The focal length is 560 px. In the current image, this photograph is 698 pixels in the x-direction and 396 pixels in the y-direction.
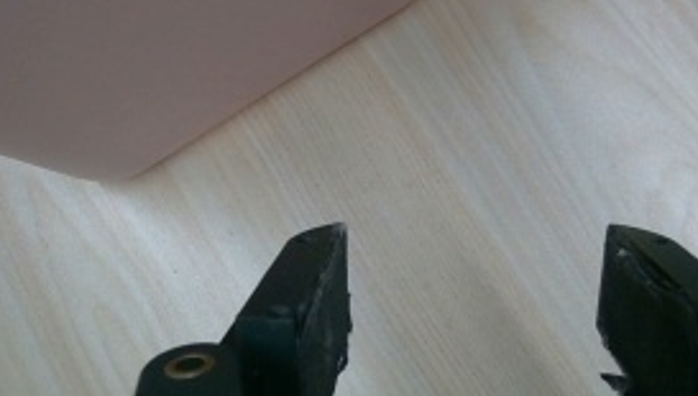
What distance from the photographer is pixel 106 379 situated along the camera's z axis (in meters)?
0.194

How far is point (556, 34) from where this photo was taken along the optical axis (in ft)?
0.637

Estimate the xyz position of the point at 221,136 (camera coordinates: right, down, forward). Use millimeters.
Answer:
(-43, -21, 203)

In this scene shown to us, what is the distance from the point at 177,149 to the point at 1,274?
0.074 m

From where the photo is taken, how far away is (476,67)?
0.642ft

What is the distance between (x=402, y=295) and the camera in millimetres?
186

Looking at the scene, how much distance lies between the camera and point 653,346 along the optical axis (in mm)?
76

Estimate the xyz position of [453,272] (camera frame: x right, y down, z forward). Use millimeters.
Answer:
(36, 25, 185)

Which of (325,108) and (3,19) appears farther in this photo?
(325,108)

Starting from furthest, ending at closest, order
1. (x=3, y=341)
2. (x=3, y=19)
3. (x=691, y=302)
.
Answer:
(x=3, y=341) → (x=3, y=19) → (x=691, y=302)

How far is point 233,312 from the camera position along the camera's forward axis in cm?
19.2

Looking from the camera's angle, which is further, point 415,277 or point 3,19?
point 415,277

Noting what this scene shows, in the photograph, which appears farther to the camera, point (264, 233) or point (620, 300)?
point (264, 233)

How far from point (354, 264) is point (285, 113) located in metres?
0.058

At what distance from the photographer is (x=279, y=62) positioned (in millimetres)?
184

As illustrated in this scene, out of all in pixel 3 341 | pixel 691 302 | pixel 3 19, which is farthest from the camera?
pixel 3 341

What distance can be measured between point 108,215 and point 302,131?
0.239 ft

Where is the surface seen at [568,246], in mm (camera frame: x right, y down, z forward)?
(75, 16, 181)

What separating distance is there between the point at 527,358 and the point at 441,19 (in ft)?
0.403

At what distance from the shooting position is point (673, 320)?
0.071 meters

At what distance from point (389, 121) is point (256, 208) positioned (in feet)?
0.180

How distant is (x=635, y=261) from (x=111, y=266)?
0.173 meters

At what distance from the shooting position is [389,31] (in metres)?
0.202
